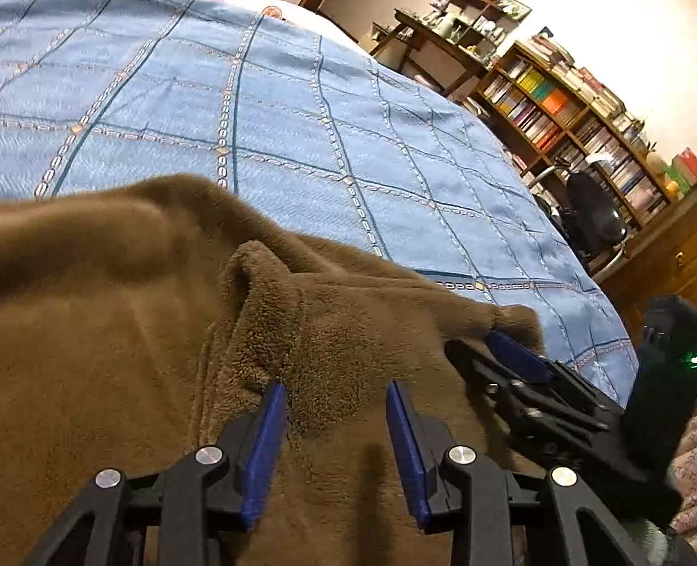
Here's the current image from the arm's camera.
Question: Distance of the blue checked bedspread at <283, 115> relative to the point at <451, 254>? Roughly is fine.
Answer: Around 25 cm, point to point.

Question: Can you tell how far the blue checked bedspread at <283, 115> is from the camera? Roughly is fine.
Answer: The camera is 37 cm from the blue checked bedspread at <283, 115>.

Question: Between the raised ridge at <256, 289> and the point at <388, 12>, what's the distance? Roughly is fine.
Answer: About 460 cm apart.

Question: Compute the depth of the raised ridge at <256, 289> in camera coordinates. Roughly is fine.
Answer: Around 13 cm.

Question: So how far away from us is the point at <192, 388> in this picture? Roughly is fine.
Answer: The camera is 14 cm from the point at <192, 388>.

